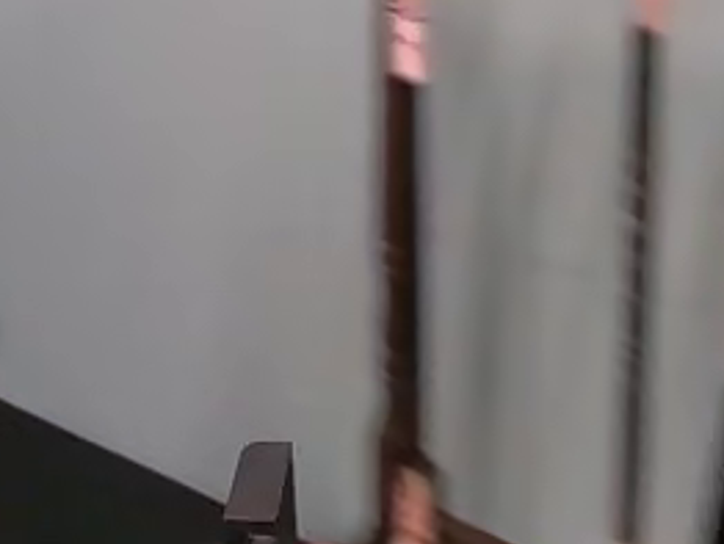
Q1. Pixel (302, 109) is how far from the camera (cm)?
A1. 56.7 cm

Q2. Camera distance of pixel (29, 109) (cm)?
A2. 73.1 cm

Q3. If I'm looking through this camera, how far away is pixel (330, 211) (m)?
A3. 0.569 m

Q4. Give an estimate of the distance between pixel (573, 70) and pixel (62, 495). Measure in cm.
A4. 42.0 cm

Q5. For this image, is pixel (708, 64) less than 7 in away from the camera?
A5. no

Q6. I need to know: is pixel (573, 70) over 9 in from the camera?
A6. yes

